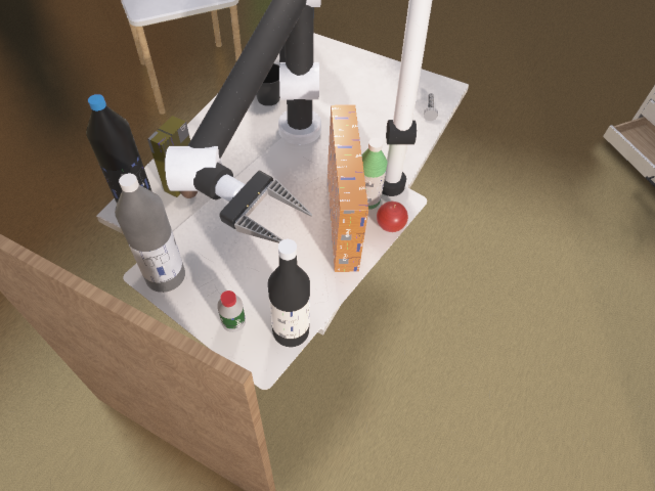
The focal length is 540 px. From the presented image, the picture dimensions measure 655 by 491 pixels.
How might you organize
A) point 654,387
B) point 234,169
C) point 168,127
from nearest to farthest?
1. point 168,127
2. point 234,169
3. point 654,387

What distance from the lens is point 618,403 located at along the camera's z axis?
67.22 inches

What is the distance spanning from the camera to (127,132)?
3.617 ft

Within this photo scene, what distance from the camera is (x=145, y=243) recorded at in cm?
100.5

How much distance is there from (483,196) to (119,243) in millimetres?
1420

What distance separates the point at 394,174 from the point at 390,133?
13.3cm

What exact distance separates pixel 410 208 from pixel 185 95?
5.110ft

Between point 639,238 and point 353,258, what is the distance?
1451mm

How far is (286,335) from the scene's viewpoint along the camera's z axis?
41.18 inches

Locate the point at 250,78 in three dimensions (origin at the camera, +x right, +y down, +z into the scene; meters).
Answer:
(-0.156, -0.336, 1.080)

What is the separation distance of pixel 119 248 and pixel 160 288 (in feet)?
3.049

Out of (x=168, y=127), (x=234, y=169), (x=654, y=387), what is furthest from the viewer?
(x=654, y=387)

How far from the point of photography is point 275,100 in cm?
150.1

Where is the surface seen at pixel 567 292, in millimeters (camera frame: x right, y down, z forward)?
(842, 164, 1934)

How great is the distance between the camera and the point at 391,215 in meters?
1.217

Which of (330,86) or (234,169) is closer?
(234,169)

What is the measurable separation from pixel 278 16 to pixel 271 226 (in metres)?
0.456

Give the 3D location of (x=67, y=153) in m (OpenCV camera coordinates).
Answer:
(-1.096, -0.385, 2.231)

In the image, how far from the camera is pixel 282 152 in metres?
1.403

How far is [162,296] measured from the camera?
1.146m

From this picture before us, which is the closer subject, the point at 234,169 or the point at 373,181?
the point at 373,181

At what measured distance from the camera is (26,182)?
6.999 feet
